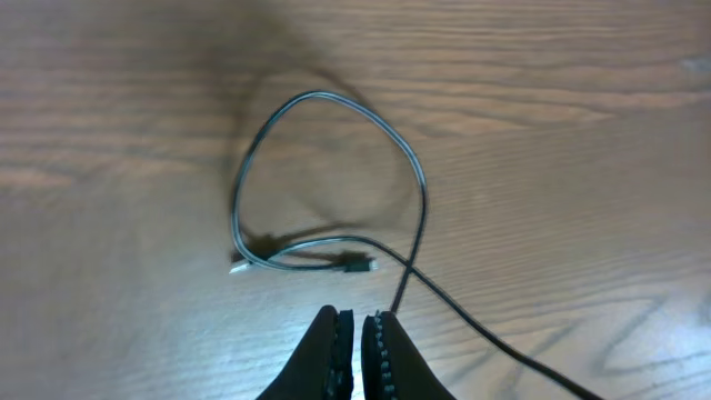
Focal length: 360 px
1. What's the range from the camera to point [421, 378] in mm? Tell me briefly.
Point [421, 378] sits about 60 mm away.
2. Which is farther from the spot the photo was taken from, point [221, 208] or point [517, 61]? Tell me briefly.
It would be point [517, 61].
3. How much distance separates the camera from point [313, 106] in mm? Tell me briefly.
Close to 270 mm.
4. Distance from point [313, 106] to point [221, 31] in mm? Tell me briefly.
The distance is about 83 mm.
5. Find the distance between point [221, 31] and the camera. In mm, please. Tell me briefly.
Around 256 mm.
